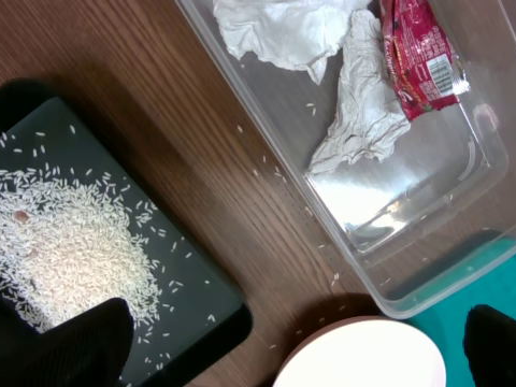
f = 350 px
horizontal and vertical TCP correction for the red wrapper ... 9.8 cm right, 5.2 cm up
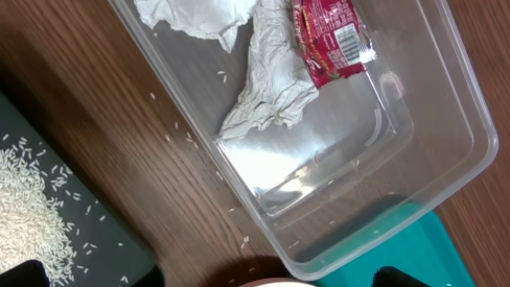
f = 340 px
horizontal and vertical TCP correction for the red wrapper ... 9.6 cm right, 5.0 cm up
